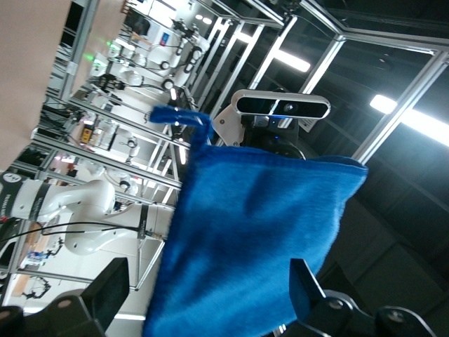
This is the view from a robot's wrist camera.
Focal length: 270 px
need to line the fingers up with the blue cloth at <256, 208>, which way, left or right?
The blue cloth at <256, 208>? right.
